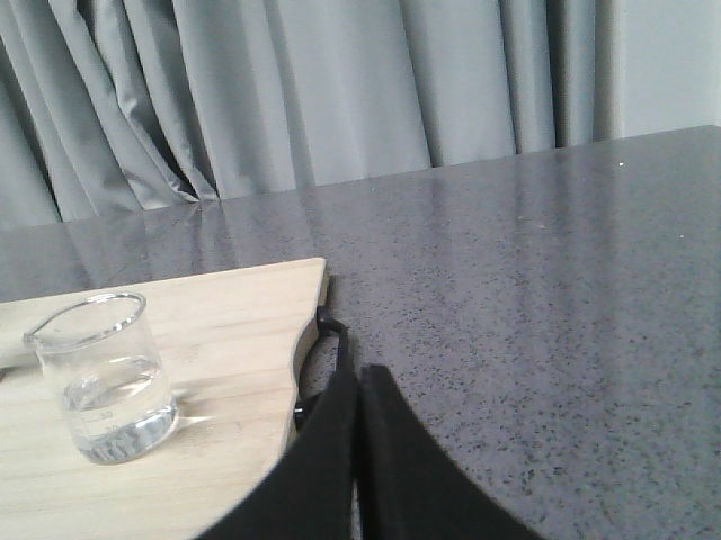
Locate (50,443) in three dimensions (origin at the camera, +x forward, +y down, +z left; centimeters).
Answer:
(26.0, 8.7, 14.7)

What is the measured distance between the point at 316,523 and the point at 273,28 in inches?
29.00

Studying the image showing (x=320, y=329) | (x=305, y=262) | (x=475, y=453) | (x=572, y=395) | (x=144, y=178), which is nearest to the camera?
(x=475, y=453)

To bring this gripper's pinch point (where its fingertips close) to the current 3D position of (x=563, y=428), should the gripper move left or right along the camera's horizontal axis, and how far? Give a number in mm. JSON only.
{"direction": "right", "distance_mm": 85}

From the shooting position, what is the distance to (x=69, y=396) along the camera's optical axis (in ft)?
0.738

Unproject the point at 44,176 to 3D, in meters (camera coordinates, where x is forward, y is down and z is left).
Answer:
(0.781, -0.115, 0.449)

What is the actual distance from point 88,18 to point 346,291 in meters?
0.523

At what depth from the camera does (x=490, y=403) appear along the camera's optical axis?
0.863ft

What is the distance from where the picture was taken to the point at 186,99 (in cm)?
72.0

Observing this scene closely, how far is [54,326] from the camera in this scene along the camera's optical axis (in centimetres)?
24.4

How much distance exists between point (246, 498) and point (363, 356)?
9.91 inches

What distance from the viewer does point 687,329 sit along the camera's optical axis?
29.4 cm

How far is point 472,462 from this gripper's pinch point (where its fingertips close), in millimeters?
132

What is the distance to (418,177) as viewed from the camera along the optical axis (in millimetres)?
697

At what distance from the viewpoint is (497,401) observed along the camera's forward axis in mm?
264

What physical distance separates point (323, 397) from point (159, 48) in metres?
0.692

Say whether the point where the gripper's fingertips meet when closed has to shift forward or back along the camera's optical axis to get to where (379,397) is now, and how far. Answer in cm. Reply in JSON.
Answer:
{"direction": "back", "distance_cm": 1.9}

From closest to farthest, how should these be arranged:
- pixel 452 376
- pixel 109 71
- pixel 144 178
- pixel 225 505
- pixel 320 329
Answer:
pixel 225 505
pixel 452 376
pixel 320 329
pixel 109 71
pixel 144 178

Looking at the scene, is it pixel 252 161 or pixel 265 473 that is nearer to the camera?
pixel 265 473

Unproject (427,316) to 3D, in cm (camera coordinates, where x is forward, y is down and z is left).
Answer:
(35.2, 3.8, -4.0)

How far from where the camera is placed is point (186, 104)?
0.721 meters

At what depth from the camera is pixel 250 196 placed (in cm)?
75.1

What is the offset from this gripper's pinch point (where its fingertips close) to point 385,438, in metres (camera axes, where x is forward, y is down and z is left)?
(-0.032, -0.004, -0.003)

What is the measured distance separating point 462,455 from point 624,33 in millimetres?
623

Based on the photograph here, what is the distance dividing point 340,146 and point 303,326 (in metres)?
0.469

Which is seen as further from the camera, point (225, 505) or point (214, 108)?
point (214, 108)

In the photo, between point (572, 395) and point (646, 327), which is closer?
point (572, 395)
